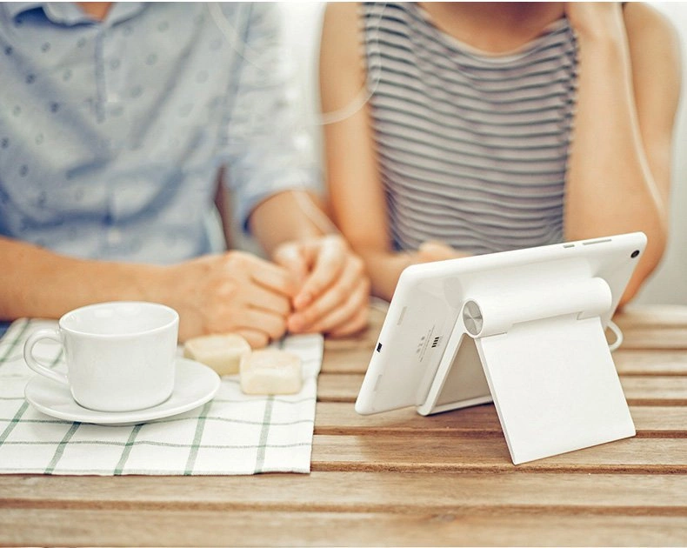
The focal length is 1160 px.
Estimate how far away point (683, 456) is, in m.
0.781
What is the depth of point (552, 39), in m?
1.240
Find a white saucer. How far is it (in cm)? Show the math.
Pixel: (179, 401)
Endpoints: (31, 404), (217, 389)
Size in the image = sqrt((217 - 31)^2 + (404 - 389)^2) = 187 px
True size: about 13.3 cm
Distance = focal length * true size / size in the image = 1160 * 13.3 / 187 = 82.5 cm
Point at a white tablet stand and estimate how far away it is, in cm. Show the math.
Pixel: (536, 368)
Endpoints: (452, 335), (626, 404)
Size in the image = sqrt((626 - 452)^2 + (404 - 335)^2) = 187 px
True size: about 13.0 cm
Distance = focal length * true size / size in the image = 1160 * 13.0 / 187 = 80.6 cm
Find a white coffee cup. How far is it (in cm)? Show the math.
Pixel: (114, 355)
Endpoints: (23, 355), (175, 353)
Size in the image = sqrt((175 - 23)^2 + (355 - 353)^2) = 152 px
True size: about 10.4 cm
Distance = focal length * true size / size in the image = 1160 * 10.4 / 152 = 79.4 cm
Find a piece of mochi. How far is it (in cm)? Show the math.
Pixel: (218, 351)
Endpoints: (183, 348), (249, 354)
Size in the image = sqrt((249 - 183)^2 + (354 - 348)^2) = 66 px
True size: about 5.2 cm
Distance = focal length * true size / size in the image = 1160 * 5.2 / 66 = 91.4 cm
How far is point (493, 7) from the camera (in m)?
1.249
